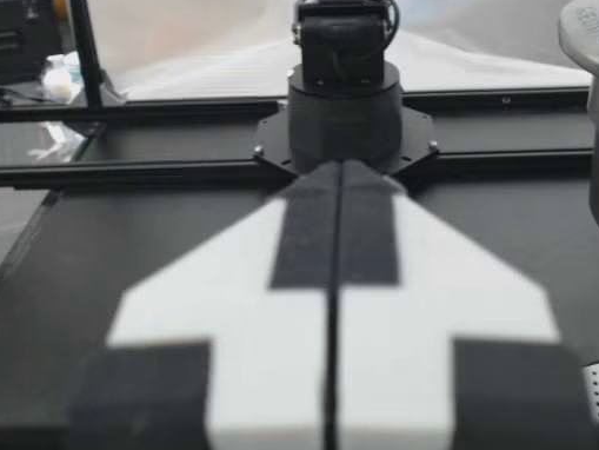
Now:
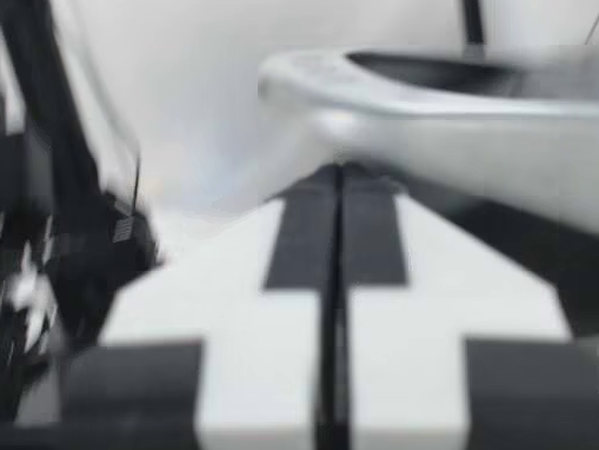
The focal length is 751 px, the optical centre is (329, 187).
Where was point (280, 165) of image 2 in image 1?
out of view
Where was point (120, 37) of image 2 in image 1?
out of view
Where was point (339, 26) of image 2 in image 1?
out of view
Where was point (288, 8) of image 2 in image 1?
out of view
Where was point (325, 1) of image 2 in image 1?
out of view
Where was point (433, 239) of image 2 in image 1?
on the gripper
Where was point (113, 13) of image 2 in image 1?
out of view
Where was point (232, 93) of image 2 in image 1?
out of view
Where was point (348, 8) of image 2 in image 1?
out of view
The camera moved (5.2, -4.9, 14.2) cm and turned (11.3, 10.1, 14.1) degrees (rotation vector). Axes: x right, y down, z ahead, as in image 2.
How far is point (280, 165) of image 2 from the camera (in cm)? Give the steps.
In image 1: out of view, so can't triangulate
Depth by eye ≈ 89.3 cm
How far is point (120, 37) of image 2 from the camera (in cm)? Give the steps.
In image 1: out of view, so can't triangulate
Depth by eye ≈ 82.7 cm
